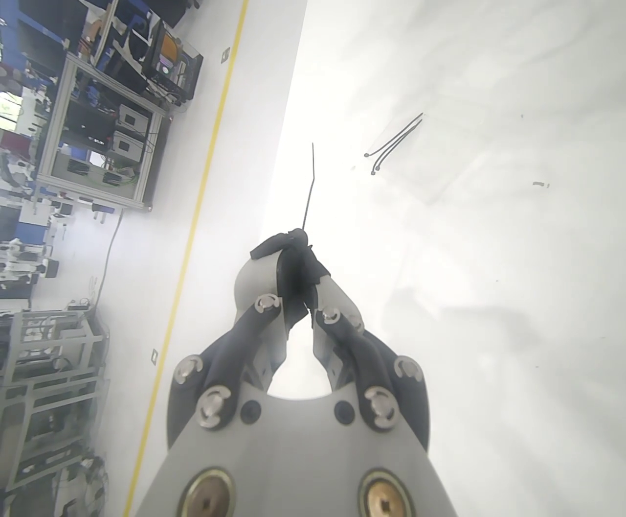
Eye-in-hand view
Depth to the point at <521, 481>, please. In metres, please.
0.190 metres
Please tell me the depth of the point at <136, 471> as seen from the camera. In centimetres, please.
200.4 centimetres
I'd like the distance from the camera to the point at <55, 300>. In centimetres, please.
444.5 centimetres
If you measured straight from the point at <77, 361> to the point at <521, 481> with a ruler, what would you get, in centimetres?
422.9 centimetres
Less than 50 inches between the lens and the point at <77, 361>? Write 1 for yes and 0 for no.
0
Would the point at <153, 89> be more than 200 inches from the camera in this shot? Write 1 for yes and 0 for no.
0
